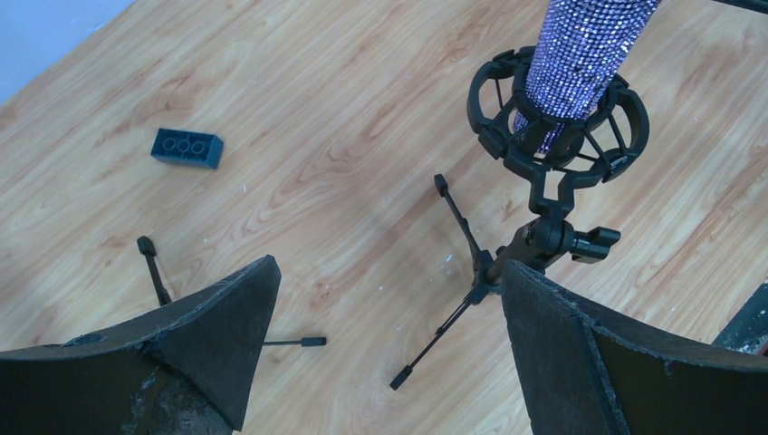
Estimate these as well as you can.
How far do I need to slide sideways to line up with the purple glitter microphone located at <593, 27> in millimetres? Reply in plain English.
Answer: About 83 mm right.
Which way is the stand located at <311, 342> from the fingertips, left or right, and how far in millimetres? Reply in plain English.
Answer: 71 mm left, roughly.
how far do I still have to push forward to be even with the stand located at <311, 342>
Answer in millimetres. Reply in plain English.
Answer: 56 mm.
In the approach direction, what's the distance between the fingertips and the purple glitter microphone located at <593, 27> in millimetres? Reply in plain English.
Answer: 78 mm more.
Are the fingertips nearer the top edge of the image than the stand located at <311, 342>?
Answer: Yes.
